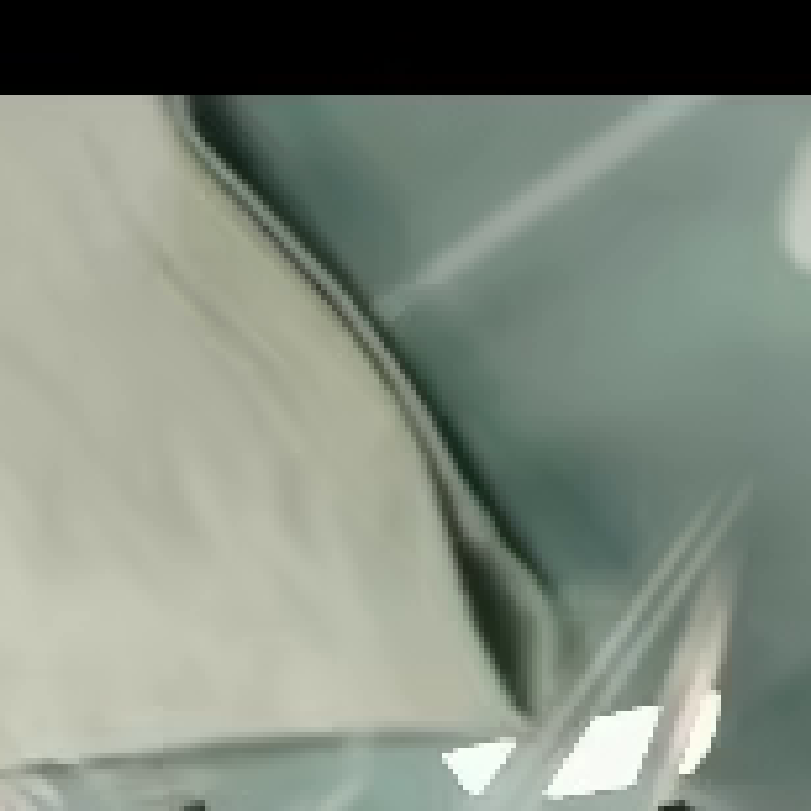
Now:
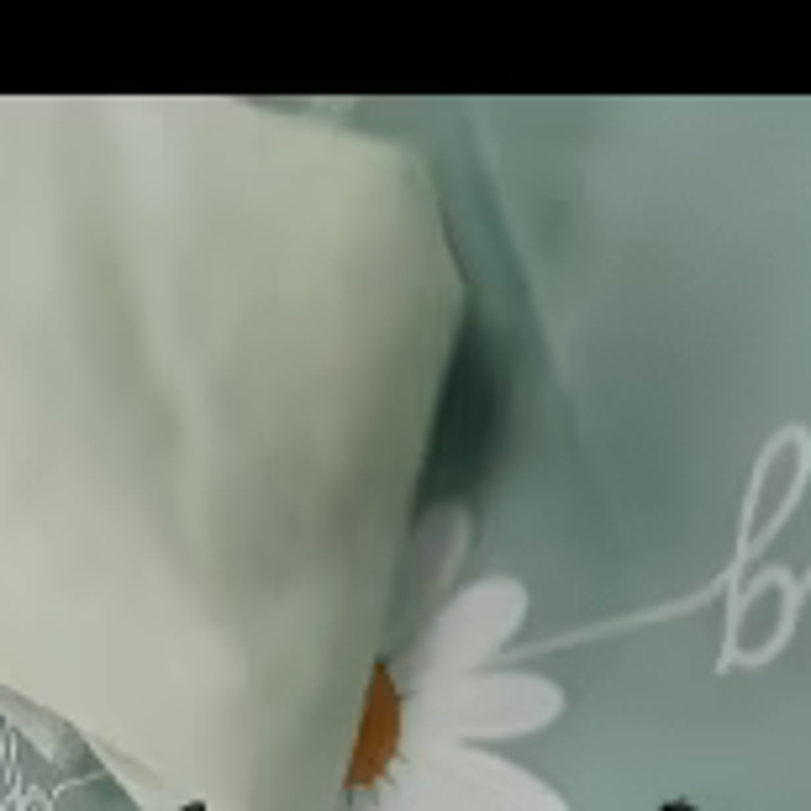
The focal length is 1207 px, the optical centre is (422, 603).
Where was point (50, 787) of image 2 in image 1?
out of view
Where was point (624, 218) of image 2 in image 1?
out of view
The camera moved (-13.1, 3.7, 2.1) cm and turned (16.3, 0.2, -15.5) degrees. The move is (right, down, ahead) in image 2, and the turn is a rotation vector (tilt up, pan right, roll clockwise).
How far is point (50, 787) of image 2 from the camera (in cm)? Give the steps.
Match in image 1: out of view, so can't triangulate
Estimated depth ≈ 35.6 cm
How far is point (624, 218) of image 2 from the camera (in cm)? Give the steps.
Match in image 1: out of view, so can't triangulate
Estimated depth ≈ 20.7 cm
